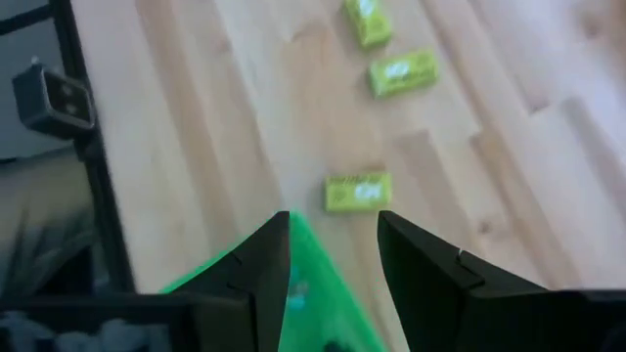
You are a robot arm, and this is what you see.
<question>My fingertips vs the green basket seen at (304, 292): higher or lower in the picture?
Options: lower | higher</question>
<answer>higher</answer>
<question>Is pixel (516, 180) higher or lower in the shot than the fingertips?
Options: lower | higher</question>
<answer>higher</answer>
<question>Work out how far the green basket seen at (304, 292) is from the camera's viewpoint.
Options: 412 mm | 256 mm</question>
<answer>256 mm</answer>
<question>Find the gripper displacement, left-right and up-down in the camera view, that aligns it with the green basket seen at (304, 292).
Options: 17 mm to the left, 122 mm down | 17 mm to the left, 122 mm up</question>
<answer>17 mm to the left, 122 mm down</answer>
